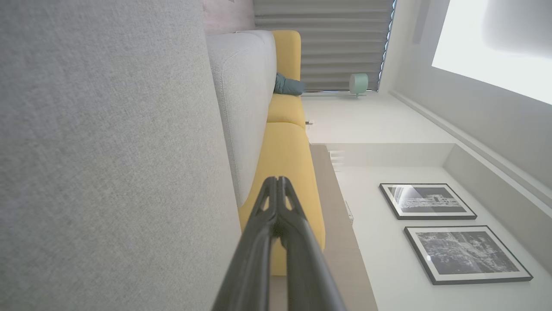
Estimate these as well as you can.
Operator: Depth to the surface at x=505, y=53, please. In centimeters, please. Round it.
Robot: Roughly 169 centimeters.
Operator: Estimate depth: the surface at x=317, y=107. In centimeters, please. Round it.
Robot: Maybe 302 centimeters.
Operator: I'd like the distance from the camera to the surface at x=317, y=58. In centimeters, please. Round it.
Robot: The camera is 349 centimeters from the surface at x=317, y=58.
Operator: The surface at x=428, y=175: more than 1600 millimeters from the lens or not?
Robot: Yes.
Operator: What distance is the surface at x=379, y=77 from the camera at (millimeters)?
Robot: Roughly 3601 millimeters from the viewpoint.
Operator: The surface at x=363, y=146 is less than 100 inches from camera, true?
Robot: Yes.
